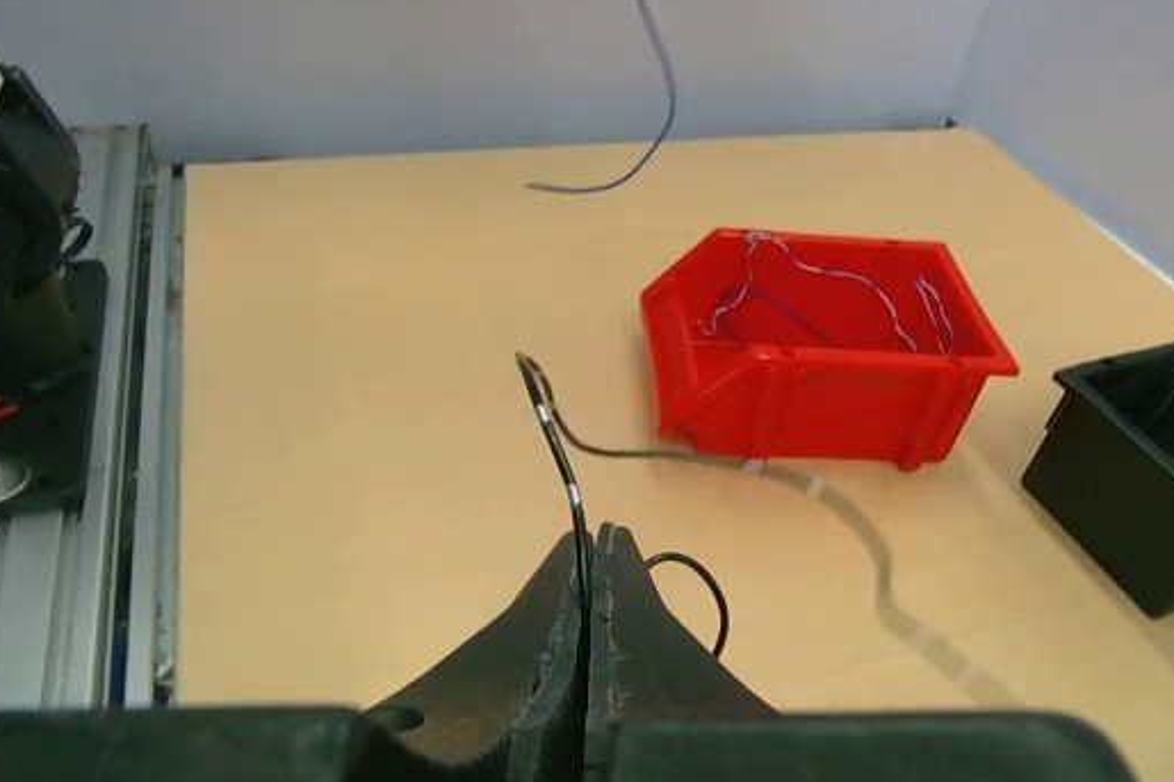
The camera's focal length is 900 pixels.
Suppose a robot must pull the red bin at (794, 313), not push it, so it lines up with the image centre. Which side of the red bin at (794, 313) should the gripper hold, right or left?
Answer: Left.
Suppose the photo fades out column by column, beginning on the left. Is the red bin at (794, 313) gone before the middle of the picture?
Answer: No.
